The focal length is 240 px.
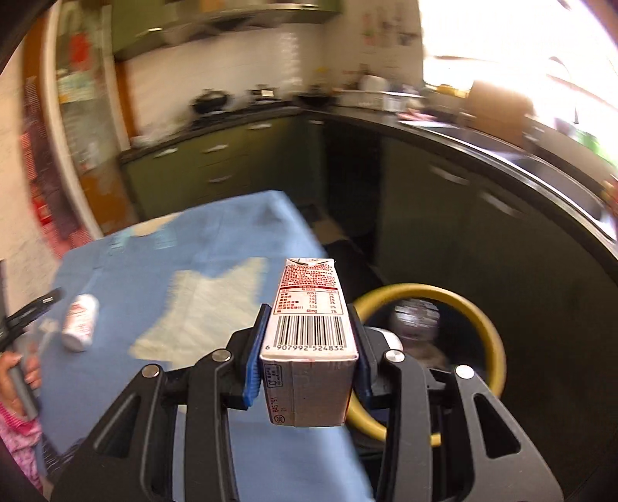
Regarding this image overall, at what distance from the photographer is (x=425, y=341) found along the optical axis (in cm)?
31.1

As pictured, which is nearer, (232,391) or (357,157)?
(232,391)

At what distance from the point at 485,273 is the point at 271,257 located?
569mm

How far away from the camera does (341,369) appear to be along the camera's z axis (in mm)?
78

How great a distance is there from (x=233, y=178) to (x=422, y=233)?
4.171 feet

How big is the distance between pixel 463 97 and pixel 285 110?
43.46 inches

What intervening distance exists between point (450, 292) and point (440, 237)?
1.397 ft

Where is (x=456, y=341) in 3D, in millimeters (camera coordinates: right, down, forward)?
(231, 141, 299)

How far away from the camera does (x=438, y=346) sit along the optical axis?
0.324 m

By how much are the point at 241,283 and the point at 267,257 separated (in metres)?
0.058

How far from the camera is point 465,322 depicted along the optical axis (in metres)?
0.288

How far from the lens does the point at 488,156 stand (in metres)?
0.453

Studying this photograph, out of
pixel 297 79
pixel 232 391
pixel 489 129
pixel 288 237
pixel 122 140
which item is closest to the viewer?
pixel 232 391

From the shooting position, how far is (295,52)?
1528 millimetres

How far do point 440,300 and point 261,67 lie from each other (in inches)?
82.83

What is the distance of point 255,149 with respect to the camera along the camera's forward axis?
147.0 cm

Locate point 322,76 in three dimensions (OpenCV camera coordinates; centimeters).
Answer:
(12.8, -158.5, 172.7)

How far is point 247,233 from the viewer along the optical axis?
390mm

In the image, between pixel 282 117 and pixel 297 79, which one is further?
pixel 297 79

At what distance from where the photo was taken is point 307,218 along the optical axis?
1.705 meters

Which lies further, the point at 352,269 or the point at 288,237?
the point at 352,269

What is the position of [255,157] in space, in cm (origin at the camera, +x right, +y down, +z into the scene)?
(-36.1, -63.7, 150.1)

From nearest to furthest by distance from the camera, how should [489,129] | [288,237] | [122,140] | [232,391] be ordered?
1. [232,391]
2. [288,237]
3. [489,129]
4. [122,140]
